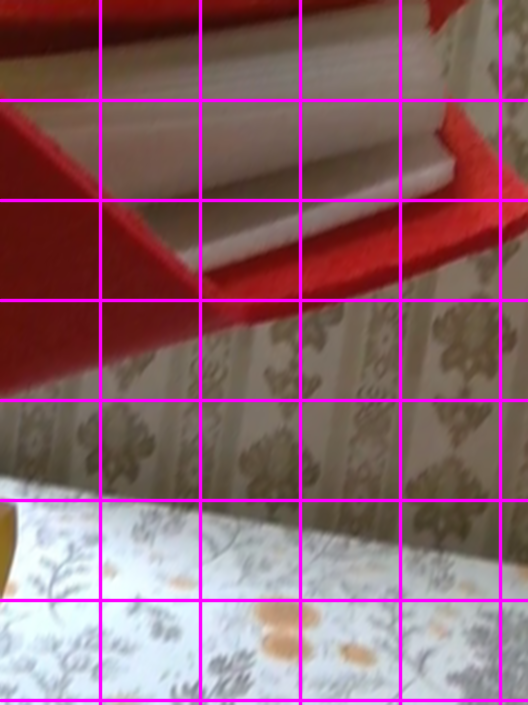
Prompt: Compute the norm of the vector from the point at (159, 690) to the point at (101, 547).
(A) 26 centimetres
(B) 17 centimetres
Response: (B)

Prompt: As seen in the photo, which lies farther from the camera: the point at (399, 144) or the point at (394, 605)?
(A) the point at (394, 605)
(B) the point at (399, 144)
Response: (A)

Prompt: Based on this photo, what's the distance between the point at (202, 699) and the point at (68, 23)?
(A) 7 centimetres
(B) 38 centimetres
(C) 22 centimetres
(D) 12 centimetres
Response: (B)

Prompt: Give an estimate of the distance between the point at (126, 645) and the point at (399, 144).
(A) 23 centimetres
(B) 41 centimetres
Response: (B)

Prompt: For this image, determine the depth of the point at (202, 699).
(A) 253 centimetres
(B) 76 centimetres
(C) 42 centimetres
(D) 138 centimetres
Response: (C)

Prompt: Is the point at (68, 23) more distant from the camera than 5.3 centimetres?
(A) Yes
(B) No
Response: (A)

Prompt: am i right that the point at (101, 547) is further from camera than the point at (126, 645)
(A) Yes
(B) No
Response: (A)

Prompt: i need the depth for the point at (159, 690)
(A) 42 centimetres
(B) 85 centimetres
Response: (A)

